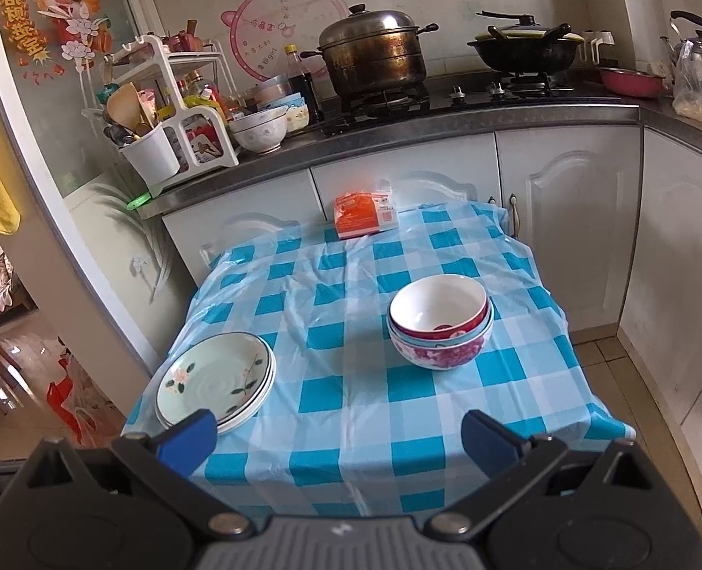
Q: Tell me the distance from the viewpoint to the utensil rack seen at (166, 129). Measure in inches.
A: 28.8 inches
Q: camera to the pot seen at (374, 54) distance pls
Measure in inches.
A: 31.6 inches
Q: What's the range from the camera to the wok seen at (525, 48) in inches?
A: 29.5 inches
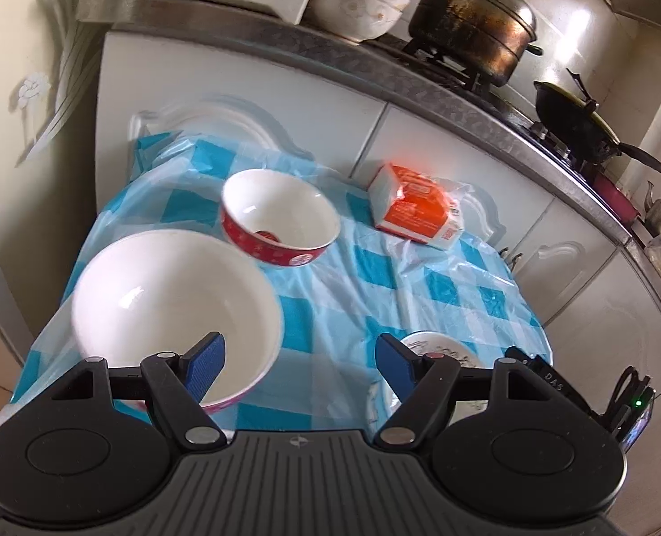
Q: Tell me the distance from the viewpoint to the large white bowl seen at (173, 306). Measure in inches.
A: 8.5 inches
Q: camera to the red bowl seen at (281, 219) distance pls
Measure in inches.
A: 13.4 inches
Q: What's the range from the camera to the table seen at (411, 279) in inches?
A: 16.0 inches
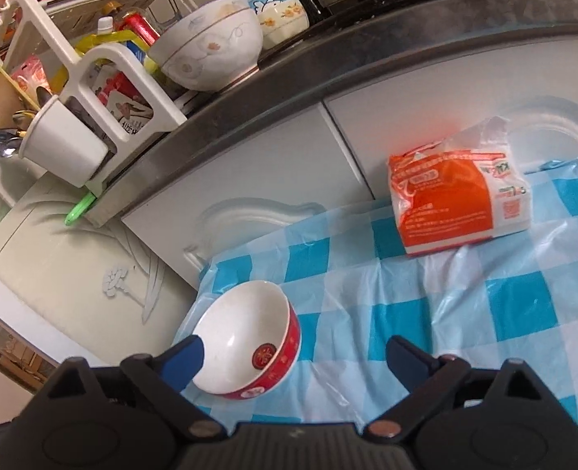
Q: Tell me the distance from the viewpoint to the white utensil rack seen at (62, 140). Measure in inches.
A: 12.5 inches
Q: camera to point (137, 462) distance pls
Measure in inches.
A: 1.5 inches
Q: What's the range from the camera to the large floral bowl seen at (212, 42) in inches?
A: 10.2 inches
